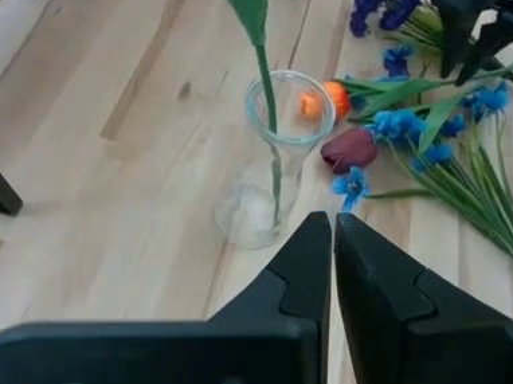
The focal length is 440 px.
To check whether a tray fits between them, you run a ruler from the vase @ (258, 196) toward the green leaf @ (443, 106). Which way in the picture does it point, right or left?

Right.

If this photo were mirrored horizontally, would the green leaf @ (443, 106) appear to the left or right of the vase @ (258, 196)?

Left.

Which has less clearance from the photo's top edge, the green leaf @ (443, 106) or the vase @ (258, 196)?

The green leaf.

